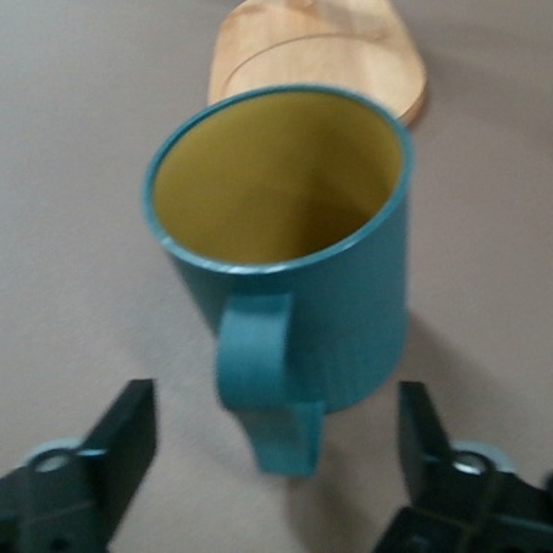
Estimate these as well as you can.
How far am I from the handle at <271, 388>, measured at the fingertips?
about 3.2 cm
